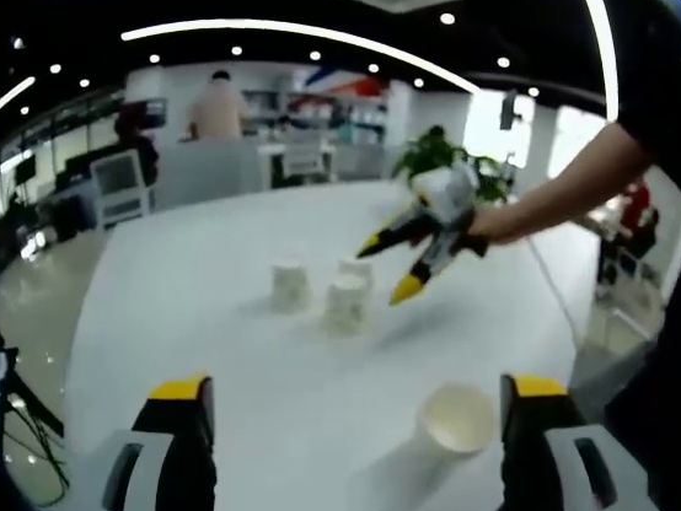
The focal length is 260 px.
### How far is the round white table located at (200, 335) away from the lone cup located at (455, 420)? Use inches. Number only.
14.6

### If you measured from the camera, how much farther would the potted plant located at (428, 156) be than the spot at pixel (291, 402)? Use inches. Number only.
17.4

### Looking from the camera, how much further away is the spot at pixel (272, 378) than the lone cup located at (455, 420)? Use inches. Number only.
5.3

